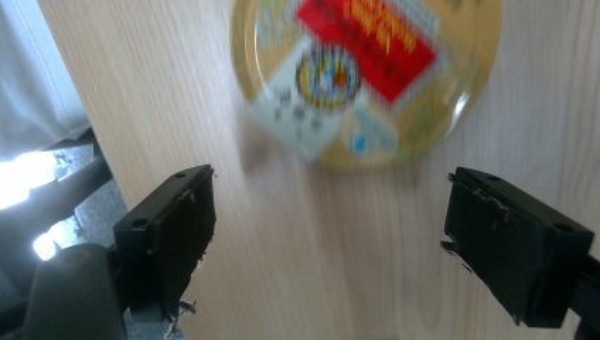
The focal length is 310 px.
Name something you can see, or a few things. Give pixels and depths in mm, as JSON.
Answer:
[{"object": "round tin", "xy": [368, 70], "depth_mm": 82}]

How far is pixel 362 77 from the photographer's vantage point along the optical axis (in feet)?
0.272

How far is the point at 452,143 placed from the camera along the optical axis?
0.368 feet

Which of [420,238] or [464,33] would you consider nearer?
[464,33]

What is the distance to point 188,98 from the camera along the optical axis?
11.7 centimetres

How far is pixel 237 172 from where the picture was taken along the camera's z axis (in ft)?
0.413

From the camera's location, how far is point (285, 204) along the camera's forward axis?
0.129m

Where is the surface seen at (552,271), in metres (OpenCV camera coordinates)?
(0.051, 0.021, 0.062)

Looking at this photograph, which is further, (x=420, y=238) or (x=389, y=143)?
(x=420, y=238)

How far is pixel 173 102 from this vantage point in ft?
0.388

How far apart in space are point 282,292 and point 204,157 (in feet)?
0.239

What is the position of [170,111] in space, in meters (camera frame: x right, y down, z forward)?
(-0.050, -0.023, 0.120)

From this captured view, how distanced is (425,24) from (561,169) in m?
0.080

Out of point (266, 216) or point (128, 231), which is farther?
point (266, 216)

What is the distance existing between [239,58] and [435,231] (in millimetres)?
100

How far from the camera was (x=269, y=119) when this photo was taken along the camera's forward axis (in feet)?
0.295

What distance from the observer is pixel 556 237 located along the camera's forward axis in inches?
2.36

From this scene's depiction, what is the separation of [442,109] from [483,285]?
92 millimetres
